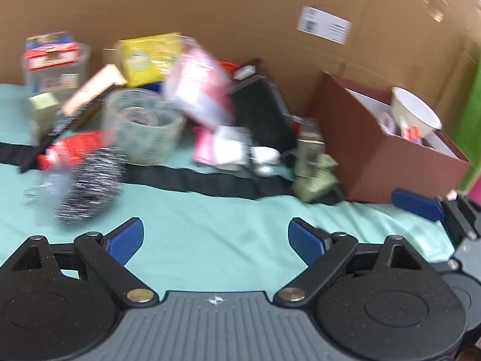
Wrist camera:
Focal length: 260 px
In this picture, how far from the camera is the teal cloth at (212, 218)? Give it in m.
0.234 meters.
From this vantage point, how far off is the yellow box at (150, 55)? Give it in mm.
306 millimeters.
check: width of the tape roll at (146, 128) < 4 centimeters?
No.
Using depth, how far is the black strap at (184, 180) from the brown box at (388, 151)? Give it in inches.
9.2 inches.
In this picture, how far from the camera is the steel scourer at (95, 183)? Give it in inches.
7.6 inches.
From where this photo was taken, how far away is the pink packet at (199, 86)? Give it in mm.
284 millimeters.
